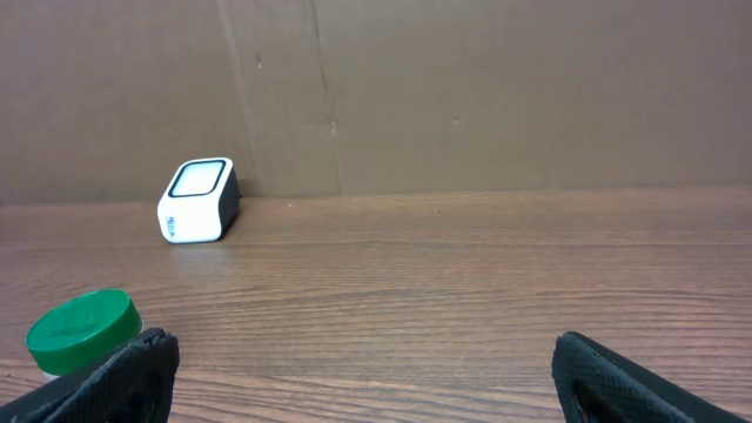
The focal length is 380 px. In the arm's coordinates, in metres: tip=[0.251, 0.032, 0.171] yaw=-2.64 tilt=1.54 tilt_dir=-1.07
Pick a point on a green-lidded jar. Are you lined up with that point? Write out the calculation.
Green-lidded jar: pixel (80, 331)
Where the gripper would land if lowered vertically: below the picture
Error right in the picture ≈ -0.218 m
Error up in the picture ≈ 0.131 m
Picture right, in the arm's axes = (cos(yaw), sin(yaw)) = (cos(-2.64), sin(-2.64)) = (-0.877, -0.481)
Picture up, in the arm's axes = (-sin(yaw), cos(yaw)) = (0.481, -0.877)
Move = error right * picture right + error up * picture up = -0.218 * (-0.877, -0.481) + 0.131 * (0.481, -0.877) = (0.254, -0.010) m
New position = tip + move = (0.251, 0.032) + (0.254, -0.010) = (0.505, 0.022) m
Distance to move = sqrt(0.254^2 + (-0.010)^2) = 0.254 m
Lined up (within 0.02 m)? 0.254 >= 0.02, so no
